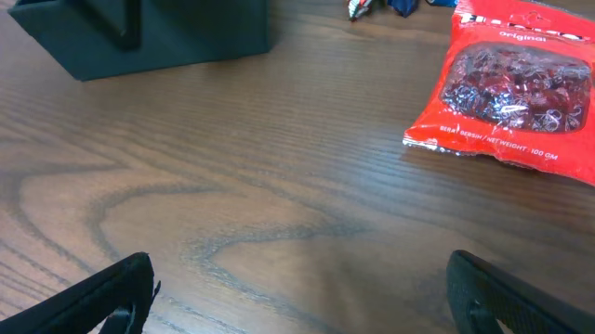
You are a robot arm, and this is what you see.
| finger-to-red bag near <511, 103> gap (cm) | 17.3 |
